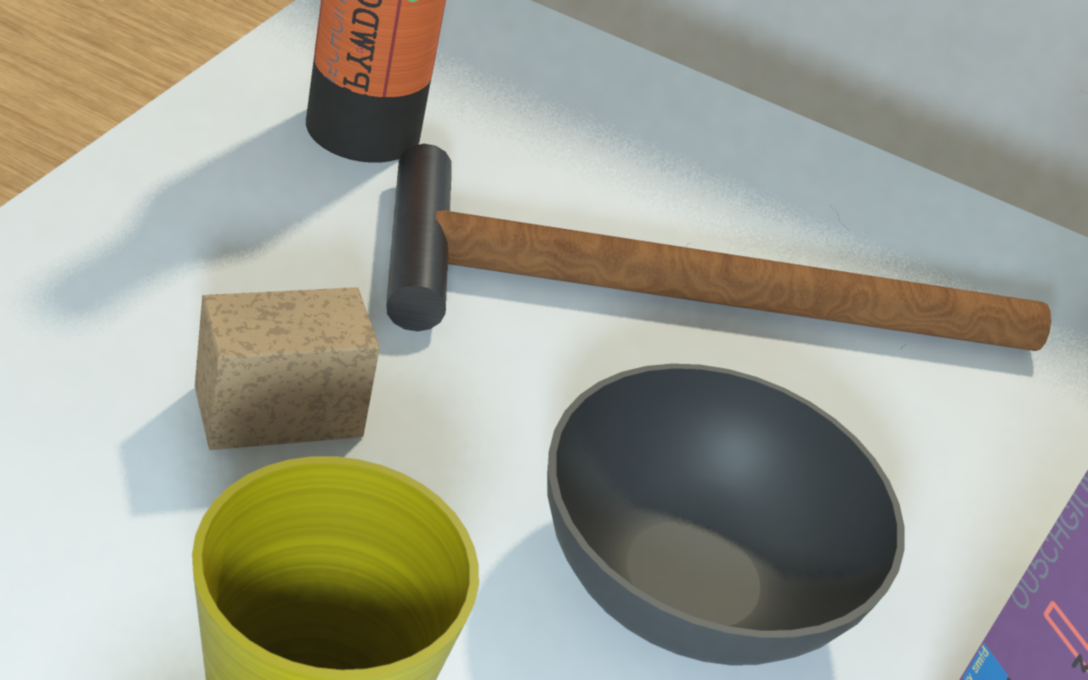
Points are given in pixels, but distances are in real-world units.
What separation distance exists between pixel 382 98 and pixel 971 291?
306 mm

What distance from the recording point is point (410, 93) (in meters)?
0.797

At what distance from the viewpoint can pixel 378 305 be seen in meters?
0.735

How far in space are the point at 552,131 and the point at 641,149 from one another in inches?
1.94

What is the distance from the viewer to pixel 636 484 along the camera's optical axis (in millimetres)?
667

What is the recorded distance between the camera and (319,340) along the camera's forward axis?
2.074 ft

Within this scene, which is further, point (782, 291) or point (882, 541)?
point (782, 291)

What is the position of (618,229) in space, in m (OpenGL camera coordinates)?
(0.038, 0.056, -0.817)

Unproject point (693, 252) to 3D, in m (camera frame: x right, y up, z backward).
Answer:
(0.071, 0.042, -0.771)

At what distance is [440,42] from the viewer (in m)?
0.915

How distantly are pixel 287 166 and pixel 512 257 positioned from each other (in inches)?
5.11

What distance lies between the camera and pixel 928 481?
722mm

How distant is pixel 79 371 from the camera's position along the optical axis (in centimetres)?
66.5

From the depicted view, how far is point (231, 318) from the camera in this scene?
63.2cm

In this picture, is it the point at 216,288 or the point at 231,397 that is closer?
the point at 231,397

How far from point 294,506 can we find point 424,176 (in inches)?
10.95

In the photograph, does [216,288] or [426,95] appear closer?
[216,288]
